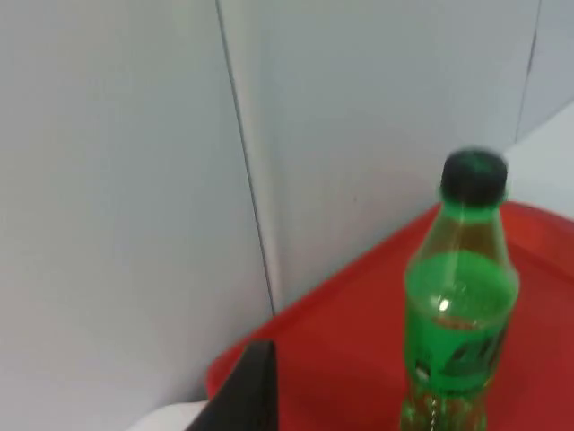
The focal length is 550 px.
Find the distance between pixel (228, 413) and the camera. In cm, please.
8.5
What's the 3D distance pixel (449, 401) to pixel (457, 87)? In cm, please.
33.2
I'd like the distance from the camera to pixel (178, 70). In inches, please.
12.8
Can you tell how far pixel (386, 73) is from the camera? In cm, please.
45.8
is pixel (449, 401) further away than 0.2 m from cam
Yes
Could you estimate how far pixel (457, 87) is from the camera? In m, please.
0.548
